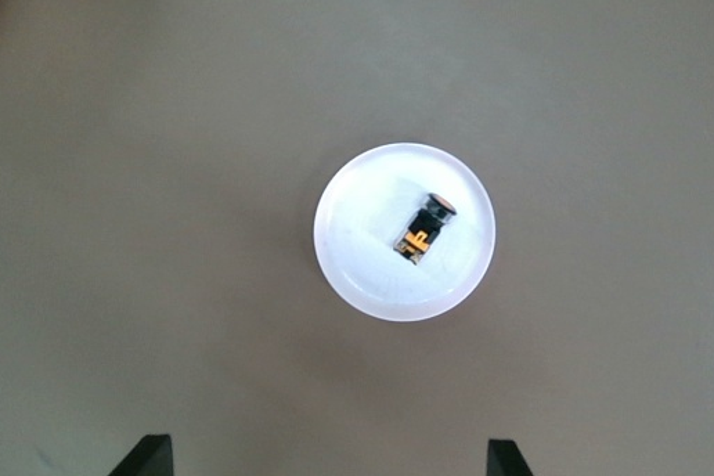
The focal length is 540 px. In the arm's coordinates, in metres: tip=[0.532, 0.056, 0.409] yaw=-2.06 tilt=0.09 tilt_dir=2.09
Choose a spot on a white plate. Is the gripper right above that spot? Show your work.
White plate: pixel (374, 195)
Where the gripper would land: (375, 237)
Offset right in the image ≈ -0.001 m
Offset up in the image ≈ 0.044 m
Image right, in the arm's axes = (cos(yaw), sin(yaw)) = (cos(-2.06), sin(-2.06)) = (-0.470, -0.883)
Image up, in the arm's axes = (-sin(yaw), cos(yaw)) = (0.883, -0.470)
Move = offset right · image right + offset up · image up = -0.001 · (-0.470, -0.883) + 0.044 · (0.883, -0.470) = (0.039, -0.020) m
Target = tip + move = (0.532, 0.056) + (0.039, -0.020) = (0.571, 0.036) m
Distance to move = √(0.039² + (-0.020)²) = 0.044 m
Lined up (within 0.02 m)? 0.044 ≥ 0.02, so no
